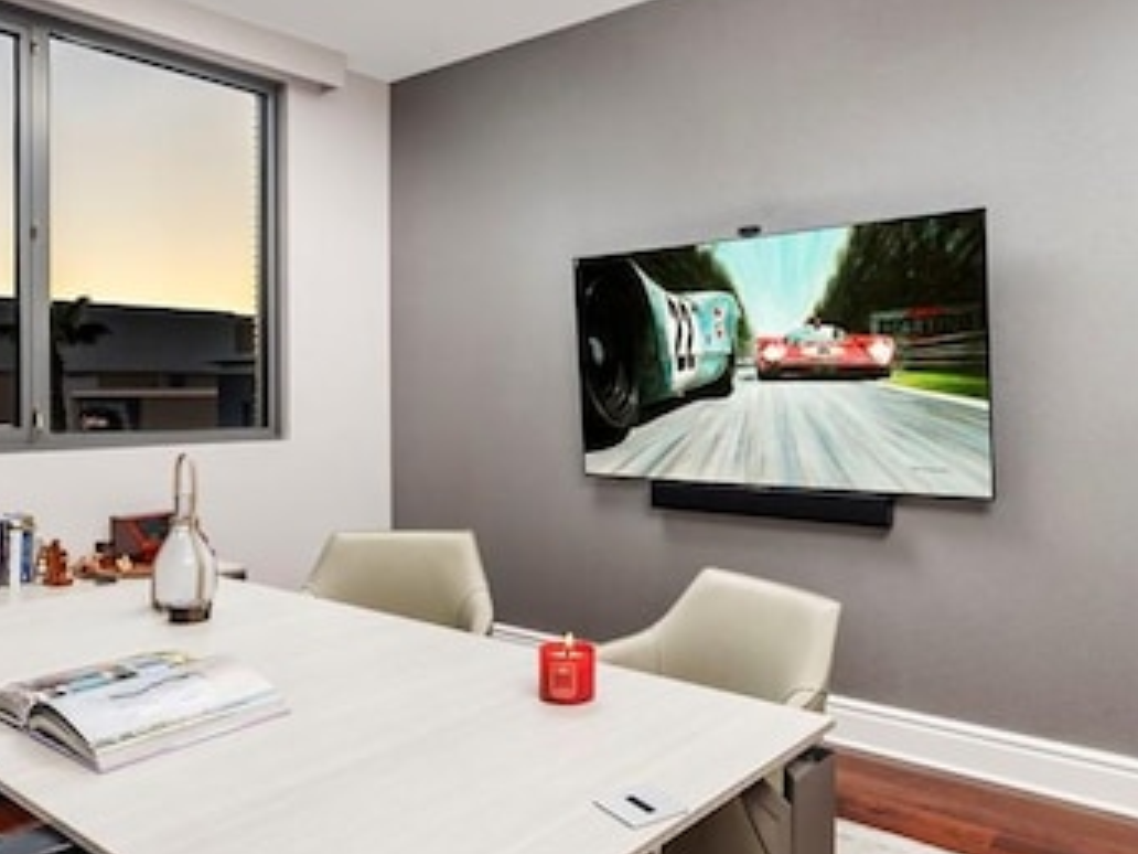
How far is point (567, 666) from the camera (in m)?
1.760
